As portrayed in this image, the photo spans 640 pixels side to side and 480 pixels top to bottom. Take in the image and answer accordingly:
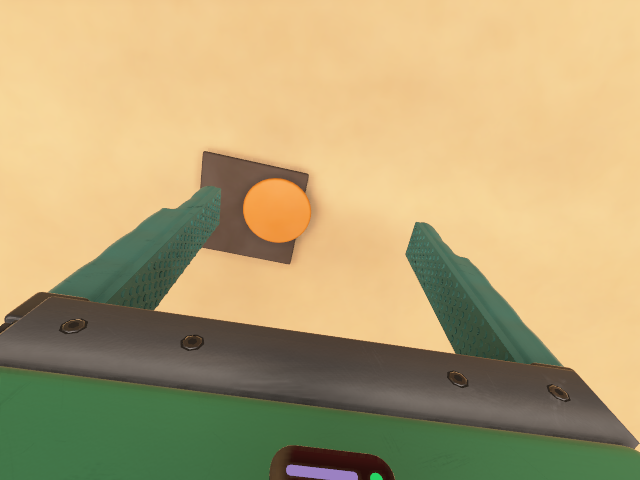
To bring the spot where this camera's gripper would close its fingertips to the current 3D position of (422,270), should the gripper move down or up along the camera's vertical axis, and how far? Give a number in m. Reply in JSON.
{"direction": "down", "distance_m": 0.028}

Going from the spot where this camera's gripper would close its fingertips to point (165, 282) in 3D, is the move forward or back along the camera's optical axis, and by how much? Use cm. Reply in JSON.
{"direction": "back", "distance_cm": 7.5}

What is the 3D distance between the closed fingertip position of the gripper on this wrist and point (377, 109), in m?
0.118

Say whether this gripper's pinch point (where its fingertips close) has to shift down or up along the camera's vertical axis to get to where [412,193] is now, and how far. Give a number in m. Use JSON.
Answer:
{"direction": "up", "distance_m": 0.030}

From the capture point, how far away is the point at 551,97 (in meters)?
0.258

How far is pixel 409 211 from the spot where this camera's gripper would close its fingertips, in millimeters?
123

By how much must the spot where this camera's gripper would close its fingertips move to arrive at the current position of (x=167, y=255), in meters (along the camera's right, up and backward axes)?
(-0.058, -0.017, 0.079)

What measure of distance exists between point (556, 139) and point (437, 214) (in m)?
0.110

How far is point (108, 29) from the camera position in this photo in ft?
0.789

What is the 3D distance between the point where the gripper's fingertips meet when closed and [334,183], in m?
0.090

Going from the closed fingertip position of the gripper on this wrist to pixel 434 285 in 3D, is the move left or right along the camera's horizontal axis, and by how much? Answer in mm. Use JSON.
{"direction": "right", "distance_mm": 59}

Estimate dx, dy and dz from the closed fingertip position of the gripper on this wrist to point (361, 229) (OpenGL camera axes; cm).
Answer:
(4.0, -0.1, -9.8)

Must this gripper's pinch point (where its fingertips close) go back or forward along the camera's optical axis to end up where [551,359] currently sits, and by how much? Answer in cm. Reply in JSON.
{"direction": "back", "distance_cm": 10.5}

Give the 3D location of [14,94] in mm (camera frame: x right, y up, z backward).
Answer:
(-239, 114, -259)

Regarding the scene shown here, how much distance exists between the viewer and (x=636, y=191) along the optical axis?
29.0cm

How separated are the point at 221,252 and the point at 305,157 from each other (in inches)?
4.79

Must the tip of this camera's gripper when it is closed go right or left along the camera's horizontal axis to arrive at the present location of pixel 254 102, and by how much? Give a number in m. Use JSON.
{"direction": "left", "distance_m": 0.050}

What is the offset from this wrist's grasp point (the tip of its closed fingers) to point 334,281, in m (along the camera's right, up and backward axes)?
(0.016, -0.052, -0.121)

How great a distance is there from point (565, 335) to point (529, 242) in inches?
5.13

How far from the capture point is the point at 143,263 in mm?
112
